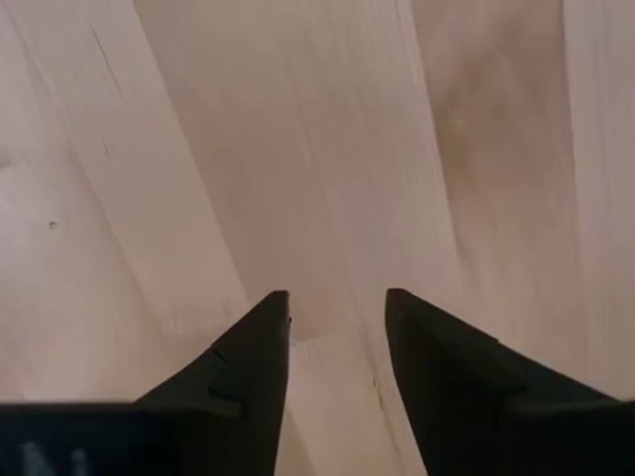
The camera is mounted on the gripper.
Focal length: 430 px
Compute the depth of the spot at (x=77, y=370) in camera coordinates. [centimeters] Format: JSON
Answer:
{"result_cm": 19.8}
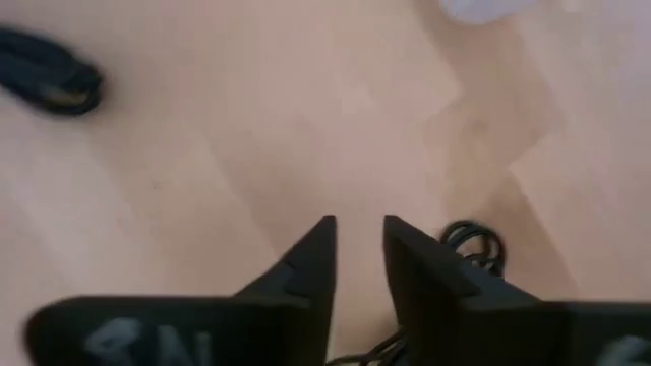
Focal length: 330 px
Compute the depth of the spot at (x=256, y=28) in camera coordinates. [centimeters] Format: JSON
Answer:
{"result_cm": 17.3}
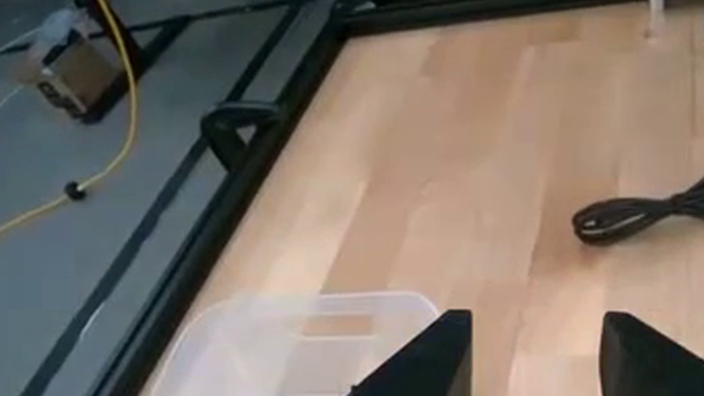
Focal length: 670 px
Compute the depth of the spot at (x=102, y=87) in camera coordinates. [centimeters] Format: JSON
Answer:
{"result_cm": 368.7}
